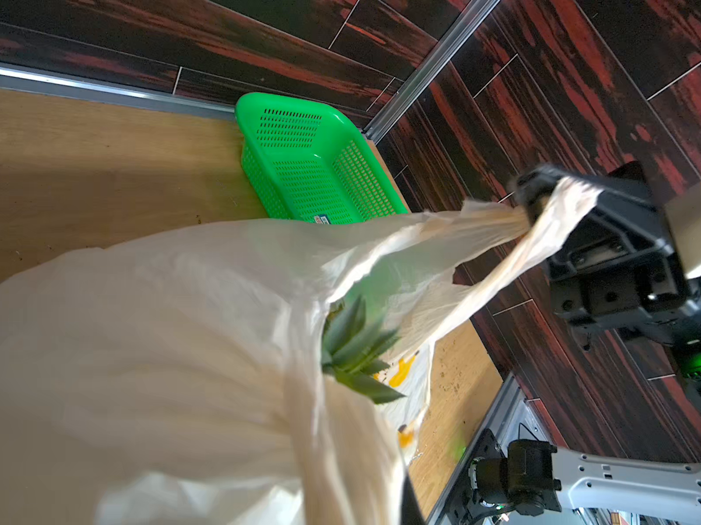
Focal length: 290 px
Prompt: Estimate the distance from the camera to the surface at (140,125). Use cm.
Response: The surface at (140,125) sits about 44.4 cm away.

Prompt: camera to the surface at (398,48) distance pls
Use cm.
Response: Its depth is about 63.1 cm.

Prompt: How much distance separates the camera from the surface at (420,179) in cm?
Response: Somewhere near 79.4 cm.

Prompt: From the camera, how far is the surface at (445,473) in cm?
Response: I'd say 49.1 cm.

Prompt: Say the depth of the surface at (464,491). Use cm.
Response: 48.8 cm from the camera.

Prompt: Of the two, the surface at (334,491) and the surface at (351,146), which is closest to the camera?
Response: The surface at (334,491) is closest.

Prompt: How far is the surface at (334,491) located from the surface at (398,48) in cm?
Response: It's about 74.0 cm.

